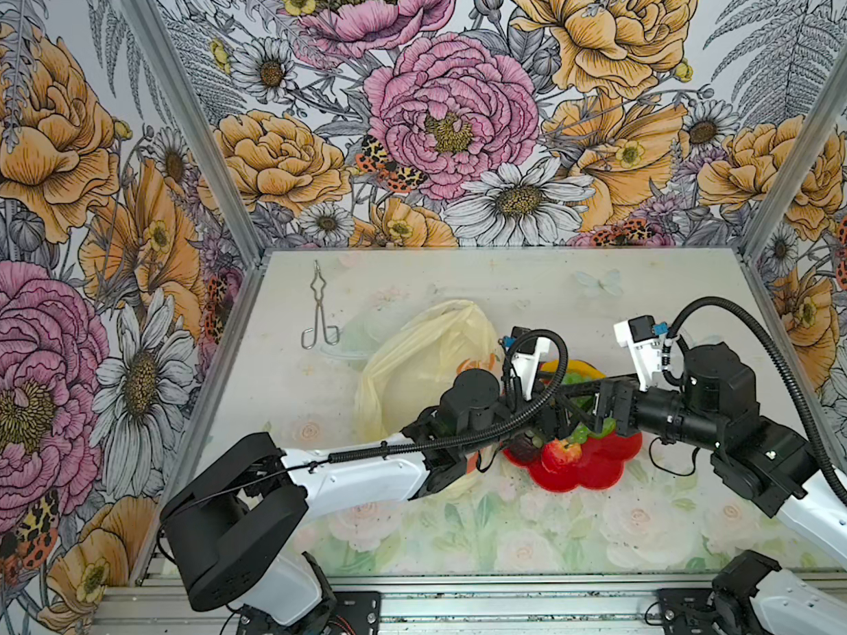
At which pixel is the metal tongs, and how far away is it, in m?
(317, 284), 1.179 m
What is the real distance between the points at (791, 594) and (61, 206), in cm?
105.1
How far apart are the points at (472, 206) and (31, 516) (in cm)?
89.8
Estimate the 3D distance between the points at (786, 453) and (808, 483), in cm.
3.3
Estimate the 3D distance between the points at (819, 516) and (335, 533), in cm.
67.4
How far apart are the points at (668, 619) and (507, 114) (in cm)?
88.7
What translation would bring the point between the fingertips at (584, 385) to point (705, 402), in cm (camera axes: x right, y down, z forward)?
9.3, -1.3, -19.0
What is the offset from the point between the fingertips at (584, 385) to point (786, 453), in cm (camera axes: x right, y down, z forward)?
16.2, 3.2, -22.3
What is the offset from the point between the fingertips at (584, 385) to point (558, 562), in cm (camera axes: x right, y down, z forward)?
-3.0, 28.3, 5.4
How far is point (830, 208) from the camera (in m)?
1.004
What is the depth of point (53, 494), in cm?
68.9
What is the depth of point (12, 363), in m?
0.629
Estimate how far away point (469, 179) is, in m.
1.129
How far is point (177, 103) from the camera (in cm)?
94.4
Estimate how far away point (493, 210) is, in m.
1.191
